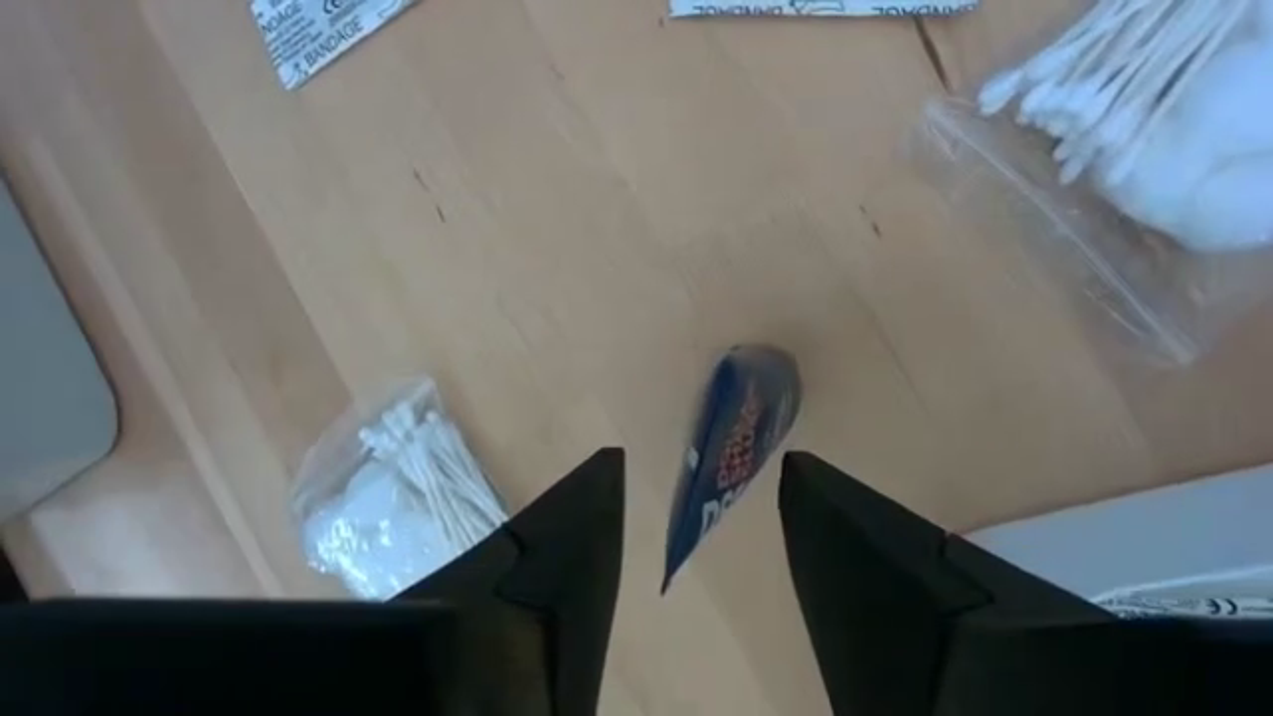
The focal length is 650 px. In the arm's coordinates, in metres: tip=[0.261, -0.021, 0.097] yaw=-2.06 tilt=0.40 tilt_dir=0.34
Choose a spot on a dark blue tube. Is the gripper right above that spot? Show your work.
Dark blue tube: at (727, 448)
Going straight down, the gripper lands at: (716, 459)
Error right in the image ≈ 0.001 m
Error up in the image ≈ 0.002 m
Image right, in the arm's axes = (cos(yaw), sin(yaw)) = (cos(-2.06), sin(-2.06)) = (-0.470, -0.883)
Image up, in the arm's axes = (-sin(yaw), cos(yaw)) = (0.883, -0.470)
Move = error right * image right + error up * image up = 0.001 * (-0.470, -0.883) + 0.002 * (0.883, -0.470) = (0.001, -0.002) m
Target = tip + move = (0.261, -0.021) + (0.001, -0.002) = (0.262, -0.023) m
Length of the move = sqrt(0.001^2 + (-0.002)^2) = 0.002 m
Lined up (within 0.02 m)? 0.002 < 0.02, so yes
